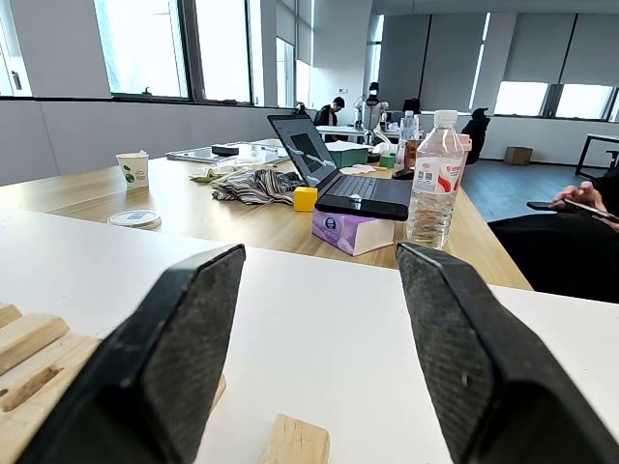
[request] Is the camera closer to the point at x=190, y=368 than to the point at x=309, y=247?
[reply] Yes.
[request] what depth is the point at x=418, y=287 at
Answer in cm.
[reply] 8
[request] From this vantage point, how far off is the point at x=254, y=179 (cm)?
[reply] 78
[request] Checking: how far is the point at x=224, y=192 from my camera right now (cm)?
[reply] 73
